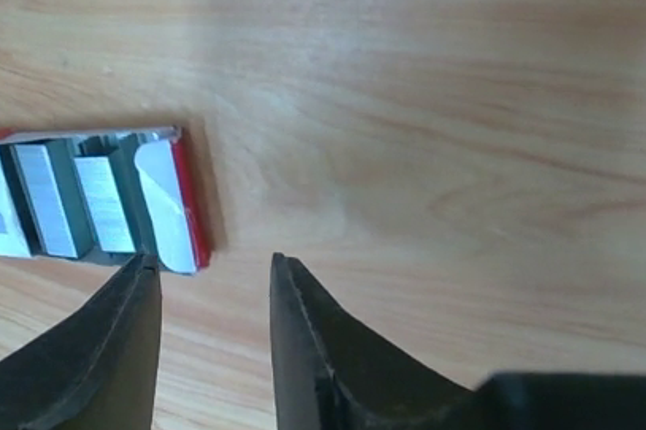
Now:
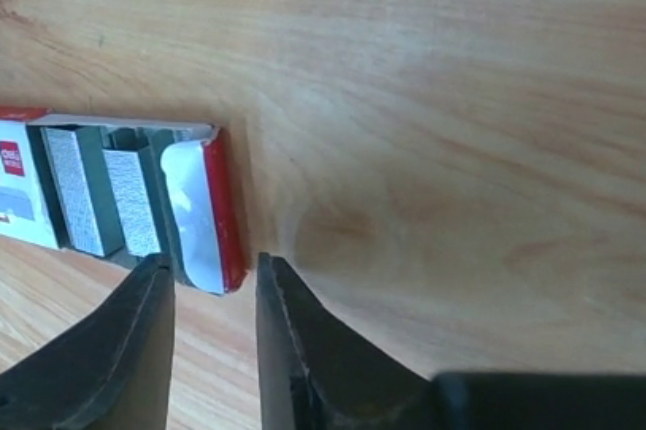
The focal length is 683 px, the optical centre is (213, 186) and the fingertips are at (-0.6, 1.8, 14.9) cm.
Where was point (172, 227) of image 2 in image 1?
[144, 220]
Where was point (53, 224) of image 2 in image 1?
[25, 234]
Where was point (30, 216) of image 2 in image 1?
[2, 230]
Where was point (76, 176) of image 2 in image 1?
[48, 186]
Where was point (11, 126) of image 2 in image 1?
out of view
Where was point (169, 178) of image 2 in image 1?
[142, 175]
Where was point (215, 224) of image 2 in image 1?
[184, 212]
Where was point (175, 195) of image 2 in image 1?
[149, 190]
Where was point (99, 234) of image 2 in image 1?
[72, 237]
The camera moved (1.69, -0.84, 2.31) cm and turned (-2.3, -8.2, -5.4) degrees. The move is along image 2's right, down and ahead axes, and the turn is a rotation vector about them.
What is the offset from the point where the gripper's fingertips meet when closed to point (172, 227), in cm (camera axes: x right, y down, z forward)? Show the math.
Match in image 1: (144, 220)
Lens distortion: small
With the camera's turn undone = (144, 220) rotated by (2.3, 8.2, 5.4) degrees = (240, 190)
Disparity in x = 240 - 172 = 68 px
Pixels from centre = 240 - 213 = 27 px
Depth = (focal length * move right - pixels from centre * move ahead) / disparity = (683 * 1.69 - 27 * 2.31) / 68 = (1154.27 - 62.37) / 68 = 1091.9 / 68 = 16.1 cm
Right of the camera = (x - centre x) * depth / focal length = (172 - 213) * 16.1 / 683 = -1.0 cm
Down from the camera = (y - centre y) * depth / focal length = (227 - 186) * 16.1 / 683 = 1.0 cm
From the fingertips = (right, down, depth) - fingertips = (-1.0, 1.0, 16.1) - (-0.6, 1.8, 14.9) = (-0.4, -0.8, 1.2) cm
Between the fingers? maybe
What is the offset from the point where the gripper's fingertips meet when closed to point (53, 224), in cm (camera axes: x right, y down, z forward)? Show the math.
Match in image 1: (25, 234)
Lens distortion: small
With the camera's turn undone = (25, 234) rotated by (2.3, 8.2, 5.4) degrees = (125, 193)
Disparity in x = 125 - 53 = 72 px
Pixels from centre = 125 - 213 = -88 px
Depth = (focal length * move right - pixels from centre * move ahead) / disparity = (683 * 1.69 - (-88) * 2.31) / 72 = (1154.27 - (-203.28)) / 72 = 1357.55 / 72 = 18.9 cm
Right of the camera = (x - centre x) * depth / focal length = (53 - 213) * 18.9 / 683 = -4.4 cm
Down from the camera = (y - centre y) * depth / focal length = (224 - 186) * 18.9 / 683 = 1.1 cm
From the fingertips = (right, down, depth) - fingertips = (-4.4, 1.1, 18.9) - (-0.6, 1.8, 14.9) = (-3.8, -0.7, 4.0) cm
Between the fingers? no
